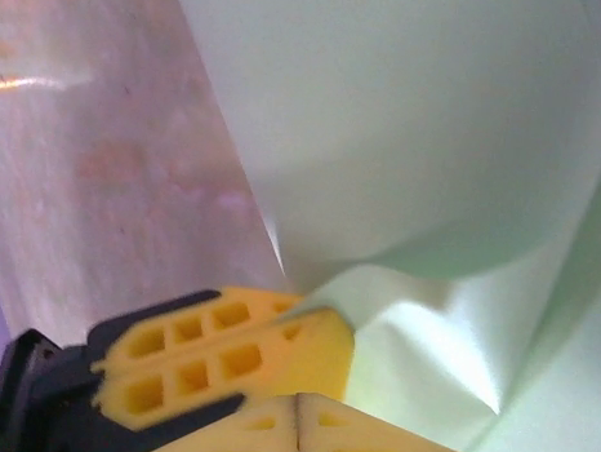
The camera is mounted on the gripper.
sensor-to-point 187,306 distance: 5.7 inches
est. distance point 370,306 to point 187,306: 2.1 inches
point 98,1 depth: 7.8 inches
